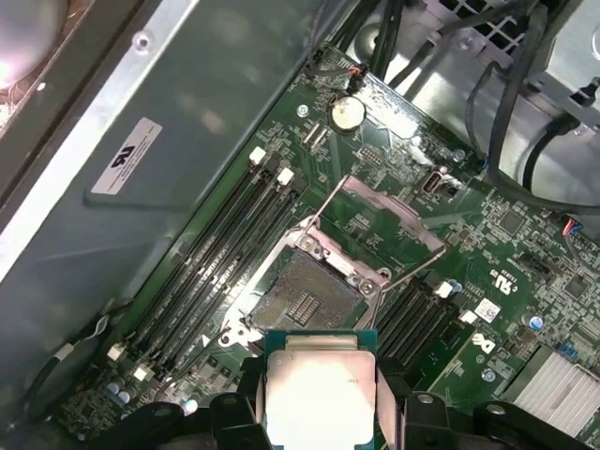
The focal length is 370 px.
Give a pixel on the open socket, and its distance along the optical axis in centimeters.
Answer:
(302,297), 23.5 centimeters

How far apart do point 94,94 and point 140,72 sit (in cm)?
1.2

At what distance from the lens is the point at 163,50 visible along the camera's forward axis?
87mm

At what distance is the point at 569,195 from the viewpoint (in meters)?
0.243

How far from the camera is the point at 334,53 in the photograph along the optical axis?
0.231m

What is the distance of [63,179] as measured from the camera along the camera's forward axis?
0.088 meters

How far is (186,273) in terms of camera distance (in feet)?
0.778

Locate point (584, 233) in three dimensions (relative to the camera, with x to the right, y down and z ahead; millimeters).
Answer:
(180, 3, 232)

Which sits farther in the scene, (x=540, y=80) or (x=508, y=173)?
(x=508, y=173)

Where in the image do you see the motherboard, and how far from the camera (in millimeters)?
[506, 234], 233 millimeters

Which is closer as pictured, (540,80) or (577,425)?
(540,80)

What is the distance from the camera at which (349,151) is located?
9.17 inches

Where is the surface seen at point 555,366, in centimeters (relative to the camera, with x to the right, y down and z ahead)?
(15.7, 8.4, 22.5)

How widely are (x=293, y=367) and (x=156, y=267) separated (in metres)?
0.138

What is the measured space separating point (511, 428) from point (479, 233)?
160 millimetres

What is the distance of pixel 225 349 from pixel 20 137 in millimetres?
183

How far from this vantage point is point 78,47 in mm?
85

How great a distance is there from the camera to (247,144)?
234mm

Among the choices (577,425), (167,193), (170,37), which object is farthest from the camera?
(577,425)
